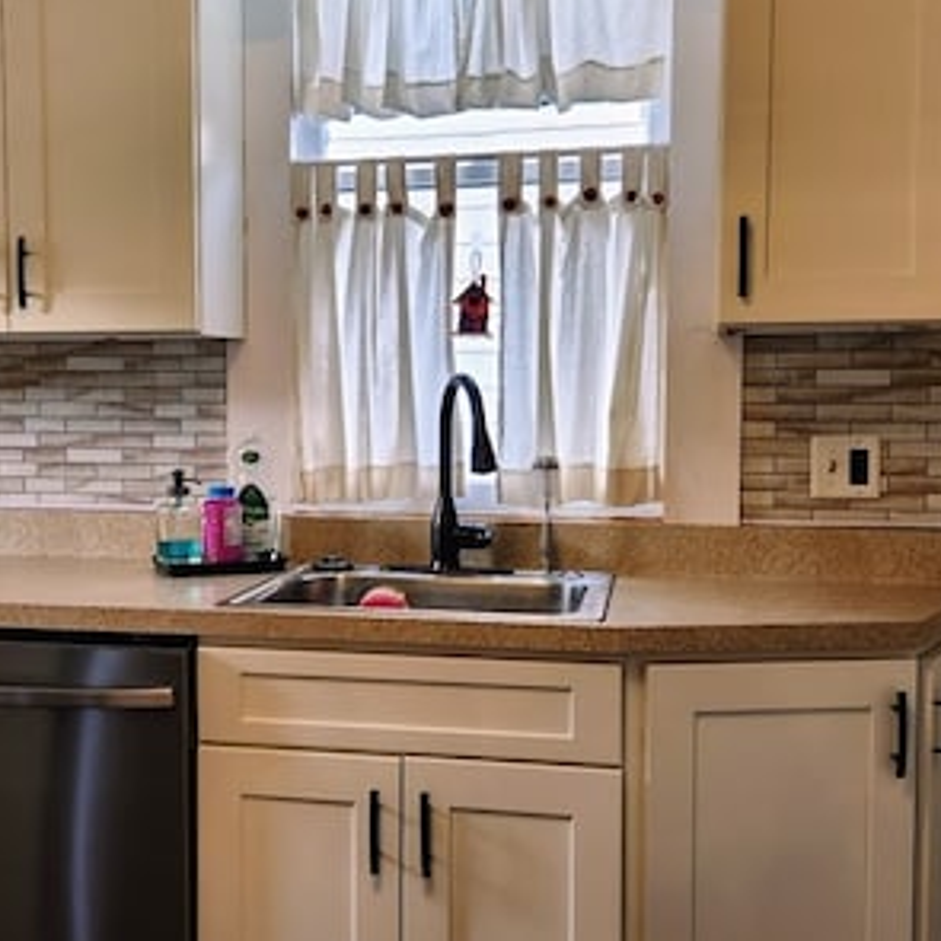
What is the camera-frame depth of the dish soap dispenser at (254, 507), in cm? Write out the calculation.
Opposite edges: (250, 441), (262, 558)
True size parallel to the image plane ≈ 23.1 cm
Apparent size = √((262 − 250)² + (558 − 441)²) = 118 px
Focal length ≈ 1270 px
Depth = focal length × true size / apparent size = 1270 × 23.1 / 118 = 248.6 cm
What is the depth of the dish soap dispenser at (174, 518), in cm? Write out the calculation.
Opposite edges: (177, 468), (177, 567)
True size parallel to the image plane ≈ 19.4 cm
Apparent size = 567 − 468 = 99 px
Depth = focal length × true size / apparent size = 1270 × 19.4 / 99 = 248.9 cm
